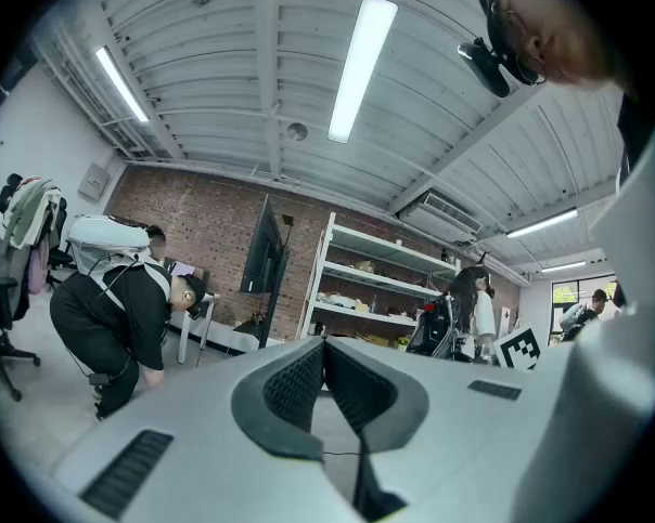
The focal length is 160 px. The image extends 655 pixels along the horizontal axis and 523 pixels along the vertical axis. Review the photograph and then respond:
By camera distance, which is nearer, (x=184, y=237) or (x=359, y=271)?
(x=359, y=271)

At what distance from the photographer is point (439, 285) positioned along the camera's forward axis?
262.3 centimetres

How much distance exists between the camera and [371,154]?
1808mm

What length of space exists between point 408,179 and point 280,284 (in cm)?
217.6

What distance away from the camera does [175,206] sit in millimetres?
1963

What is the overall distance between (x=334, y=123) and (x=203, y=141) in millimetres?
2284

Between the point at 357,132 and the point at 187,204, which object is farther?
the point at 187,204

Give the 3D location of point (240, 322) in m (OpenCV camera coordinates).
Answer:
(-1.160, 0.820, 1.954)

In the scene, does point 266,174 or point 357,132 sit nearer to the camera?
point 357,132

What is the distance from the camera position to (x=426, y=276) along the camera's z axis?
2598mm

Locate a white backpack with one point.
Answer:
(105,234)

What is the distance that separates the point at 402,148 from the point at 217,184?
270.6cm

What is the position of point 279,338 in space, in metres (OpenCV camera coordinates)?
(-0.641, 1.040, 2.031)

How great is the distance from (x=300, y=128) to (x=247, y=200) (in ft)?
4.649

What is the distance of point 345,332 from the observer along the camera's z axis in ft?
7.176

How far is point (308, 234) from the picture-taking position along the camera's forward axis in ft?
7.635

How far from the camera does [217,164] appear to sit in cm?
213.7

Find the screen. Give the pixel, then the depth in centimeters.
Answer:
(262,255), 119.6 centimeters

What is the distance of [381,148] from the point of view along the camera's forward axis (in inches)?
57.29
